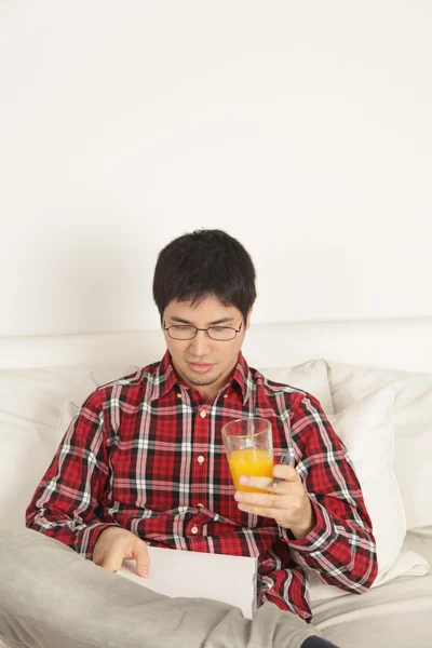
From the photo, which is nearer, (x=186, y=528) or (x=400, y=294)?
(x=186, y=528)

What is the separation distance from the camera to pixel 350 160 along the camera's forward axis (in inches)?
94.1

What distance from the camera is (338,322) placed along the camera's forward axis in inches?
90.4

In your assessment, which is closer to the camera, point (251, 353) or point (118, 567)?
point (118, 567)

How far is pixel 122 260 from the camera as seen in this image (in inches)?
93.5

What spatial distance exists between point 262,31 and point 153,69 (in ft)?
1.26

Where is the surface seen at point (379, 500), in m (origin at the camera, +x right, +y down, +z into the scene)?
(0.42, 0.45, 1.81)

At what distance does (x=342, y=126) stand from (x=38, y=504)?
1560 mm

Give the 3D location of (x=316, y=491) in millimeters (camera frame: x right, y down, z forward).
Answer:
(239, 398, 1663)

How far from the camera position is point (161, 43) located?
2.31 m

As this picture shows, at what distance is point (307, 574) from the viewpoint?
171cm

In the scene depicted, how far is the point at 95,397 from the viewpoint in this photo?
1.83 meters

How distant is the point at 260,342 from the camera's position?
88.7 inches

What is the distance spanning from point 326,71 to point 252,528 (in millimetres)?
1524

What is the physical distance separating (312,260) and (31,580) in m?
1.49

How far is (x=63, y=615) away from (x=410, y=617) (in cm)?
78

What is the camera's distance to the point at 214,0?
2.31 meters

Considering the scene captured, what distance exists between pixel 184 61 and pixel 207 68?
0.08 meters

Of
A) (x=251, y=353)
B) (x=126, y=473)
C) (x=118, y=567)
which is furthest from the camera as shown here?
(x=251, y=353)

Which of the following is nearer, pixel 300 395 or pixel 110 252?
pixel 300 395

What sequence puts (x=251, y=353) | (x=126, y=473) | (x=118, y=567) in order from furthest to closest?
(x=251, y=353)
(x=126, y=473)
(x=118, y=567)

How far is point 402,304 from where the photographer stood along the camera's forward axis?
8.01 feet

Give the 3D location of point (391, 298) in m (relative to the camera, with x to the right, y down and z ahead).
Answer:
(0.61, -0.09, 2.44)
